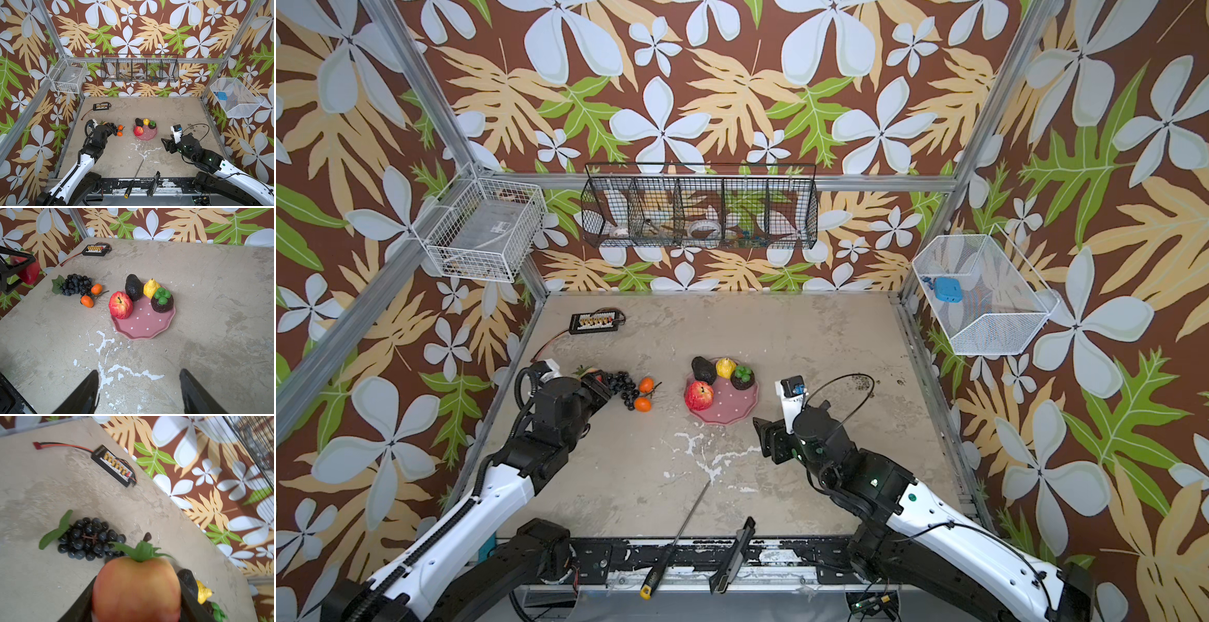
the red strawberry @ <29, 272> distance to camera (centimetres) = 28.8
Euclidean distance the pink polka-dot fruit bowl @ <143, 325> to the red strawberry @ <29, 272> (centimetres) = 31.5
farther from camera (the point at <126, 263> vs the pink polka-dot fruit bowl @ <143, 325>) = point at <126, 263>
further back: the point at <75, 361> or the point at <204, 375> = point at <75, 361>
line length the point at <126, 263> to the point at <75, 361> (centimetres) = 40.0
